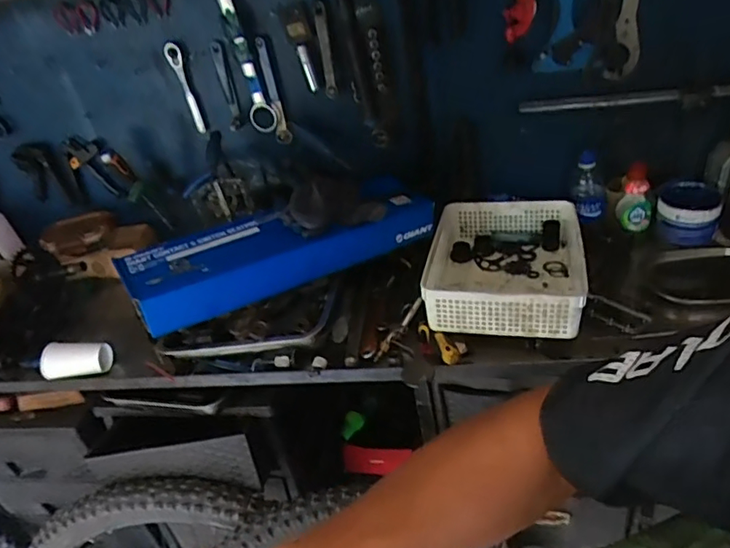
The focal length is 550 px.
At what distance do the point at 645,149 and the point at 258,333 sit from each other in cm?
78.0

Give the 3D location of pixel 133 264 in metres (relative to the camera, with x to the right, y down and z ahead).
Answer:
(-0.359, -0.015, 0.859)

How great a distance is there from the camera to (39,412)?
1078mm

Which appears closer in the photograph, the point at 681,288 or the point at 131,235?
the point at 681,288

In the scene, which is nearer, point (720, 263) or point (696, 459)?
point (696, 459)

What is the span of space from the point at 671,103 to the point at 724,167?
0.515 feet

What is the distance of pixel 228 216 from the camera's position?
1.048 meters

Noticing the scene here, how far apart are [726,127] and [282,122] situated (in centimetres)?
83.2

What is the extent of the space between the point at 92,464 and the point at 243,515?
0.296m

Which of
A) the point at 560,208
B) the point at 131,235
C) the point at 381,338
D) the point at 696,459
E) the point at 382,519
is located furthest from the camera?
the point at 131,235

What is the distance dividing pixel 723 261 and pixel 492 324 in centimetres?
44.2

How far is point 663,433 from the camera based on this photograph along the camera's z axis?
0.962 ft

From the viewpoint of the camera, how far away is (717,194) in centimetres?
99.9

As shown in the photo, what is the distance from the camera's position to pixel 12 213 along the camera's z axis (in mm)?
1269

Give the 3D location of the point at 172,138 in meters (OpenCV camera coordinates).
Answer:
(-0.398, -0.281, 1.143)

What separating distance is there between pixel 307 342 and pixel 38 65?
0.767 metres

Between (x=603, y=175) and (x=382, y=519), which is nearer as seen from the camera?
(x=382, y=519)

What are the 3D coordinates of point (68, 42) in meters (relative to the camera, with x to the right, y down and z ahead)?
(-0.547, -0.427, 1.027)

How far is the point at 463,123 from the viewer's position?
3.284ft

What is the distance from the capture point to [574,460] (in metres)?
0.339

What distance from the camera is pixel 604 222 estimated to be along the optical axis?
3.374 feet

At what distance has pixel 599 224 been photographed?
103.2 centimetres

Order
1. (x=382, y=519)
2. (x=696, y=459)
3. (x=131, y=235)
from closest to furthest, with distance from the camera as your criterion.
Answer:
(x=696, y=459), (x=382, y=519), (x=131, y=235)
